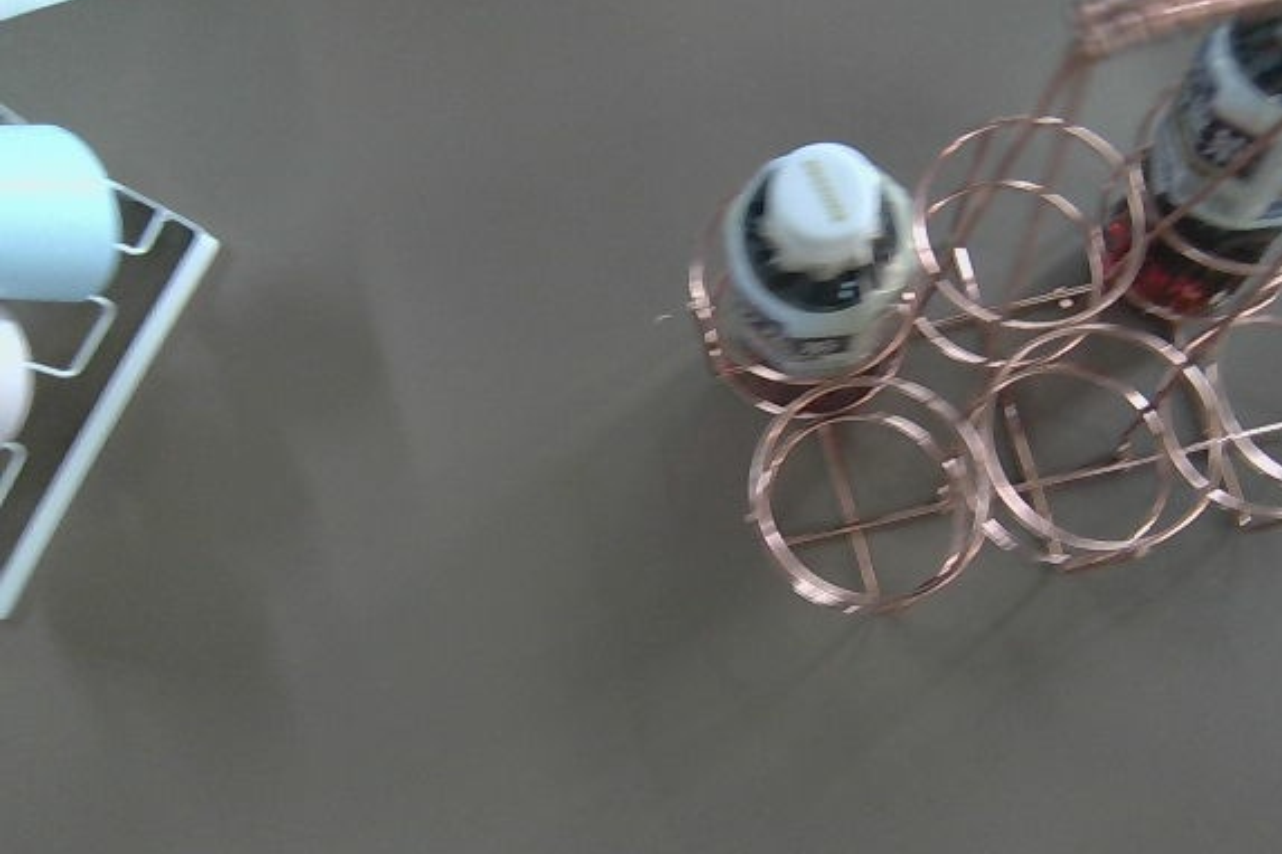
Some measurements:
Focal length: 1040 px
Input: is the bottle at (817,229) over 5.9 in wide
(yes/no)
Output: No
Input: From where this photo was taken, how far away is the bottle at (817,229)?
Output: ~362 mm
